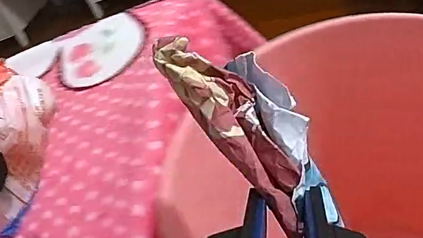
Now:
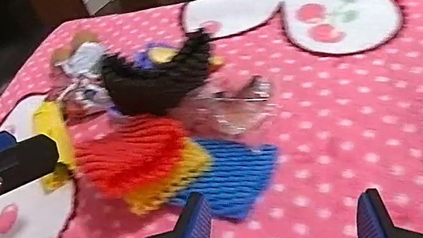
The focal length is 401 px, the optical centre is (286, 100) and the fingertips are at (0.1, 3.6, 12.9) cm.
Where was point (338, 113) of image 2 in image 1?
[82, 138]
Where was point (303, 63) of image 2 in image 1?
[67, 100]
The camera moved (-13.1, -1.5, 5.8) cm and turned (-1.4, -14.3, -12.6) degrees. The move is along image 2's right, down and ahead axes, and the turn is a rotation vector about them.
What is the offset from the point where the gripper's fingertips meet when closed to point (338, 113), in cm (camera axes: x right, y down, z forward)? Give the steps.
Same point in image 1: (82, 138)
Lens distortion: too large to triangulate
Estimated depth ≈ 27.9 cm
Right of the camera = (x - centre x) × depth / focal length = (338 - 286) × 27.9 / 401 = 3.6 cm
Down from the camera = (y - centre y) × depth / focal length = (113 - 100) × 27.9 / 401 = 0.9 cm
From the fingertips = (right, down, depth) - fingertips = (3.6, 0.9, 27.9) - (0.1, 3.6, 12.9) = (3.5, -2.7, 15.0) cm
Between the fingers? no
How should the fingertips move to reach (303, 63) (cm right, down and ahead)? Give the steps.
Same point in image 1: (67, 100)
Lens distortion: too large to triangulate
Estimated depth ≈ 33.3 cm
Right of the camera = (x - centre x) × depth / focal length = (303 - 286) × 33.3 / 401 = 1.4 cm
Down from the camera = (y - centre y) × depth / focal length = (63 - 100) × 33.3 / 401 = -3.1 cm
From the fingertips = (right, down, depth) - fingertips = (1.4, -3.1, 33.3) - (0.1, 3.6, 12.9) = (1.3, -6.7, 20.4) cm
Between the fingers? no
